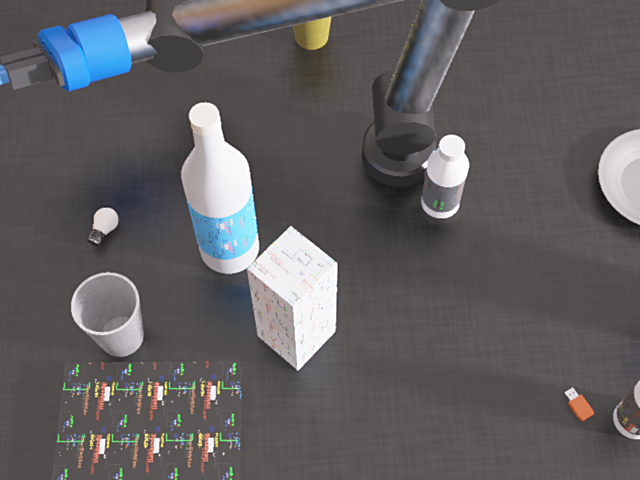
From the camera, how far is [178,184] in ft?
4.302

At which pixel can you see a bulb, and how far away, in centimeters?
(102, 225), 125.5 centimeters

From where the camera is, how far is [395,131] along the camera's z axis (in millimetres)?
1200

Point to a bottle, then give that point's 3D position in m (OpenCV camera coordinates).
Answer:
(219, 196), at (-0.111, -0.048, 1.082)

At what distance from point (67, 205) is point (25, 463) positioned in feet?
1.126

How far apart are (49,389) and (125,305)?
13.5 cm

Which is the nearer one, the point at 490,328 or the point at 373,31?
the point at 490,328

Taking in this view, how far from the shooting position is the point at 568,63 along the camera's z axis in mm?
1399

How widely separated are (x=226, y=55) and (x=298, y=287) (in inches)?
19.92

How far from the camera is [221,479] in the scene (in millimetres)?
1109

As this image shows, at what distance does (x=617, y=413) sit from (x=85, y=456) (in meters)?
0.618

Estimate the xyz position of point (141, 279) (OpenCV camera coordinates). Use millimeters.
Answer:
(-227, 50, 1248)

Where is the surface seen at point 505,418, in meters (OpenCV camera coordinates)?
(0.220, 0.212, 1.164)

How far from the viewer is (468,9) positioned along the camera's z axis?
1.002 metres

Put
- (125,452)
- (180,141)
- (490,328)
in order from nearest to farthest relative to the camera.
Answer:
(125,452)
(490,328)
(180,141)

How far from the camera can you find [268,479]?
1133 millimetres

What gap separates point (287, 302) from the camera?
3.349ft

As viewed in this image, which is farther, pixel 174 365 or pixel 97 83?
pixel 97 83

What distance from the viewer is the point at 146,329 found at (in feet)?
3.994
